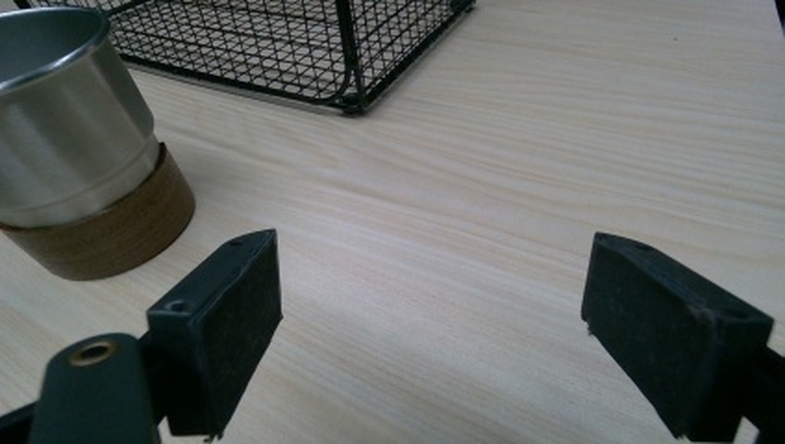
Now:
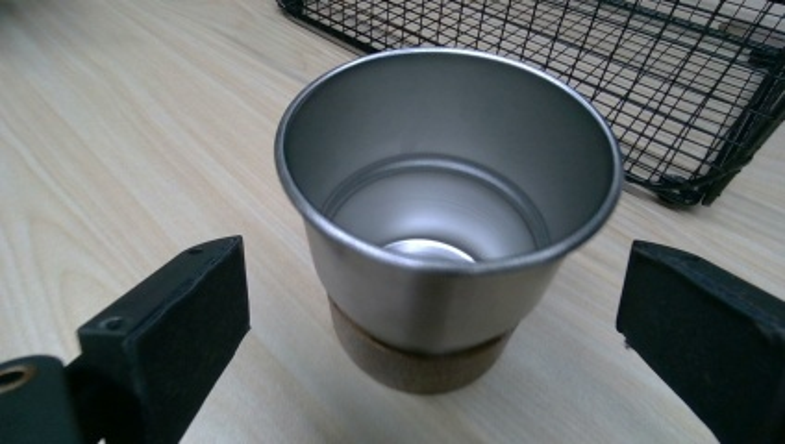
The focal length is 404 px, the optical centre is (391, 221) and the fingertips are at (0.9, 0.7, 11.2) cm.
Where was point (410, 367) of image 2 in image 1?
[51, 243]
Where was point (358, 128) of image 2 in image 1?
out of view
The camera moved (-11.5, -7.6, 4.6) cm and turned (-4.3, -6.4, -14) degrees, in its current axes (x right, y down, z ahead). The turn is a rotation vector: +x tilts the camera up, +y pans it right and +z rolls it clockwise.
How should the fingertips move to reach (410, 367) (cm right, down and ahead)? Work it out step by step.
In image 1: (51, 243)
Lens distortion: small
With the camera's turn undone = (51, 243) rotated by (4.3, 6.4, 14) degrees = (128, 141)
Shift in x = 128 - 410 = -282 px
Pixels from centre = 128 - 391 = -263 px
Depth = (focal length × move right - pixels from centre × move ahead) / shift = (404 × (-11.5) - (-263) × 4.6) / (-282) = (-4646 - (-1209.8)) / (-282) = -3436.2 / (-282) = 12.2 cm
Right of the camera = (x - centre x) × depth / focal length = (410 - 391) × 12.2 / 404 = 0.6 cm
Down from the camera = (y - centre y) × depth / focal length = (367 - 221) × 12.2 / 404 = 4.4 cm
Offset = (right, down, depth) - fingertips = (0.6, 4.4, 12.2) - (0.9, 0.7, 11.2) = (-0.3, 3.7, 1.0) cm
Is that point where the fingertips would close? no
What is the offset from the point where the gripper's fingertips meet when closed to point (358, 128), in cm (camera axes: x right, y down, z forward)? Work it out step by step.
In image 1: out of view, so can't triangulate
Estimated depth ≈ 12.7 cm
Right of the camera = (x - centre x) × depth / focal length = (358 - 391) × 12.7 / 404 = -1.0 cm
Down from the camera = (y - centre y) × depth / focal length = (128 - 221) × 12.7 / 404 = -2.9 cm
Offset = (right, down, depth) - fingertips = (-1.0, -2.9, 12.7) - (0.9, 0.7, 11.2) = (-1.9, -3.6, 1.5) cm
Is that point where the fingertips would close? no
